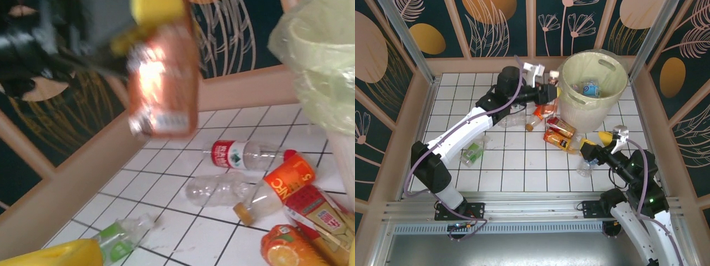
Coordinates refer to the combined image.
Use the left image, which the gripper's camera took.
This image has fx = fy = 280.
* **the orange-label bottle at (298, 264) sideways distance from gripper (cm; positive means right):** +9.4
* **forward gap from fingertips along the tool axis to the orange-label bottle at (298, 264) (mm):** 172
